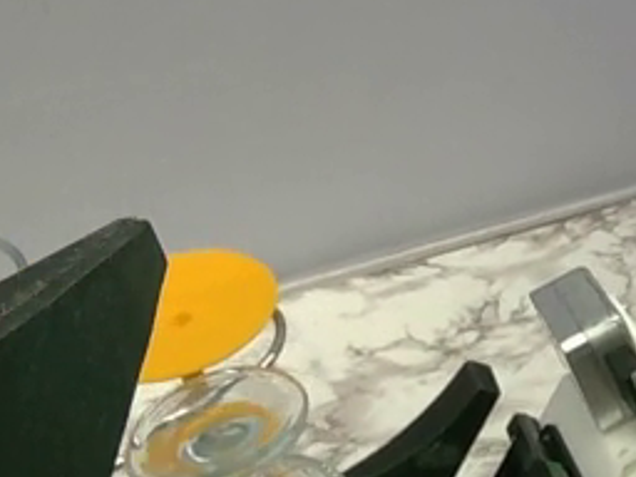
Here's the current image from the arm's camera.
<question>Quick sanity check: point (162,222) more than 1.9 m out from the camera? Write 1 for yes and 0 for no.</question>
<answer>0</answer>
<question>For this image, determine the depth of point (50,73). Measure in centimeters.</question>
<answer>69.6 cm</answer>
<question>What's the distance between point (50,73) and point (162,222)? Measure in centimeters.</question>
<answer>16.7 cm</answer>
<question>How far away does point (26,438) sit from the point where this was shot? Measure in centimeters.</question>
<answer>11.7 cm</answer>
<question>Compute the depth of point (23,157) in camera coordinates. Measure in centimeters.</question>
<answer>73.0 cm</answer>
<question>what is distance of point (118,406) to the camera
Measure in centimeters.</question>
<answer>14.4 cm</answer>
